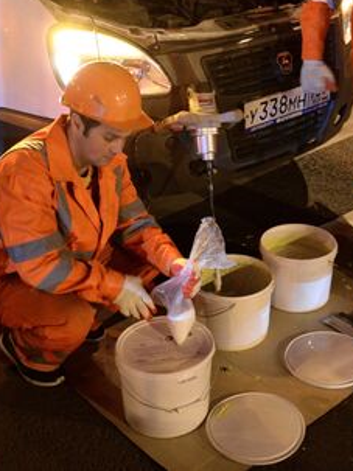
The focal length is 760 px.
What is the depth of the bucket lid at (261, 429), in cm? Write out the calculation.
Edges: (204, 427), (306, 427)
Physical size ≈ 34.6 cm
Apparent size = 306 - 204 = 102 px
Depth = focal length * physical size / apparent size = 760 * 34.6 / 102 = 257.8 cm
